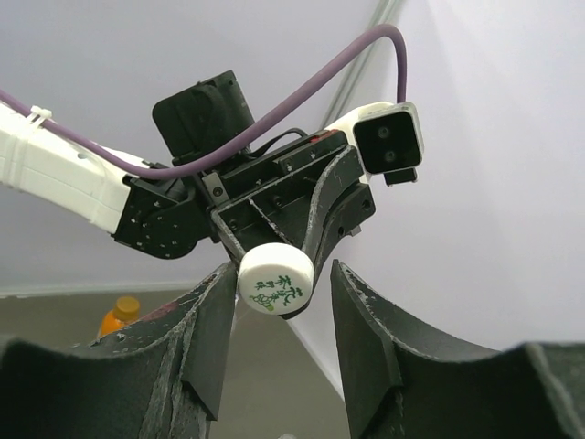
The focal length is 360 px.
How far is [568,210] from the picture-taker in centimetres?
57.0

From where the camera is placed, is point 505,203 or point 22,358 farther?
point 505,203

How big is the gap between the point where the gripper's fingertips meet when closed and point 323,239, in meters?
0.053

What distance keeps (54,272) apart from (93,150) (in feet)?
2.108

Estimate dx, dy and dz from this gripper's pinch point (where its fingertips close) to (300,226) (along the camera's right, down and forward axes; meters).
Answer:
(0.008, -0.018, 0.047)

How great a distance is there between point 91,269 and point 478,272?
0.828 m

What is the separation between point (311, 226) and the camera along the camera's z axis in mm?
183

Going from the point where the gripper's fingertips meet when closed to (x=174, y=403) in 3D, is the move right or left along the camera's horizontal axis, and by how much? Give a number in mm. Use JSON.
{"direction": "left", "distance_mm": 19}

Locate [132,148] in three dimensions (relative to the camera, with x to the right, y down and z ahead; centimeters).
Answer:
(-32.3, -15.0, 72.3)

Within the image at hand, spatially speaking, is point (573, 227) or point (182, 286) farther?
point (182, 286)

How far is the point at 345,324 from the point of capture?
11.7 cm

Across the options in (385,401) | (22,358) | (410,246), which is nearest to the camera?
(22,358)

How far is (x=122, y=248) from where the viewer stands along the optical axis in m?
0.836

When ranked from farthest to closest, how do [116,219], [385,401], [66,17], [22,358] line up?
[66,17], [116,219], [385,401], [22,358]

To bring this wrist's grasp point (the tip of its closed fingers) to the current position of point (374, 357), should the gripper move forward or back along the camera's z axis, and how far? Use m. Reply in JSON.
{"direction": "back", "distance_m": 0.070}

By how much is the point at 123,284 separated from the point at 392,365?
0.915 m

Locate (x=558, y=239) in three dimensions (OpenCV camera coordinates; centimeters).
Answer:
(43.4, 2.7, 57.9)

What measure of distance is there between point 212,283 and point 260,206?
0.342ft

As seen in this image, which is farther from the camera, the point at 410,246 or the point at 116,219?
the point at 410,246

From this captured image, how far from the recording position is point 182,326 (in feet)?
0.272

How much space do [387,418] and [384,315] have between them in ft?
0.086

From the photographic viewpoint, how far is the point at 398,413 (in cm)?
6.4

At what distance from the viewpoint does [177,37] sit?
653mm

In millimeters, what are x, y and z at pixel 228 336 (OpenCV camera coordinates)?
(-24, 42, 134)

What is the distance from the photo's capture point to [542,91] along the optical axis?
59.9 cm

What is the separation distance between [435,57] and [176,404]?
0.849m

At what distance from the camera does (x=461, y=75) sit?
0.708m
